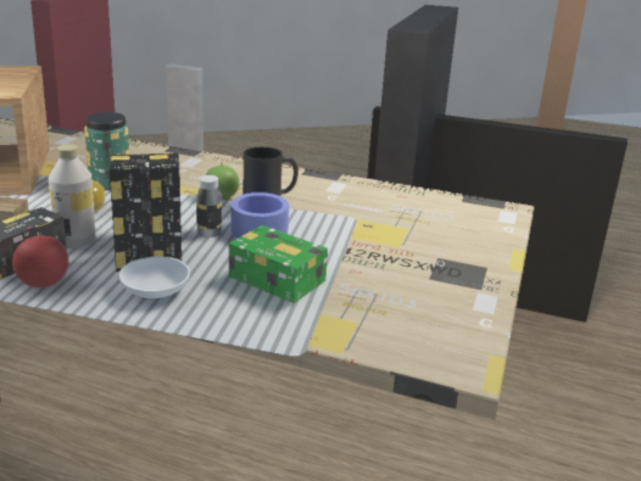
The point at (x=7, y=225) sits 41 inches from the camera.
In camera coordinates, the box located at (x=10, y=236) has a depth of 40 inches.
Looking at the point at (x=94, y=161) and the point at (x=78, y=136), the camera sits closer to the point at (x=94, y=161).
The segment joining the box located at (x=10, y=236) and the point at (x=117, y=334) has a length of 62 inches.
